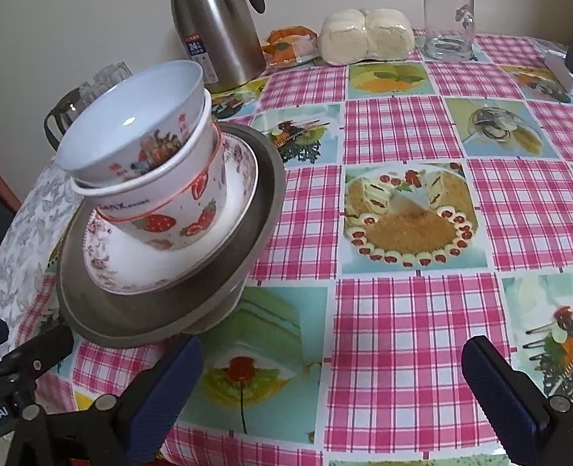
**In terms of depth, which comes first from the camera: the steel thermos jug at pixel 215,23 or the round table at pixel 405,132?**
The round table.

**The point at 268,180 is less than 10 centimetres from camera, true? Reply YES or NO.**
NO.

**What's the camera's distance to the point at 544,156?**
~23.2 centimetres.

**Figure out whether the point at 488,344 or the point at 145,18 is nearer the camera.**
The point at 488,344.

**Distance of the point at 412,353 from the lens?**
~17.7 centimetres.

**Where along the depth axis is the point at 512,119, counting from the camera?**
~27.6 centimetres.

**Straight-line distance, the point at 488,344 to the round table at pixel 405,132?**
~27.5 centimetres.

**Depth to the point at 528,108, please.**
~28.1 centimetres.

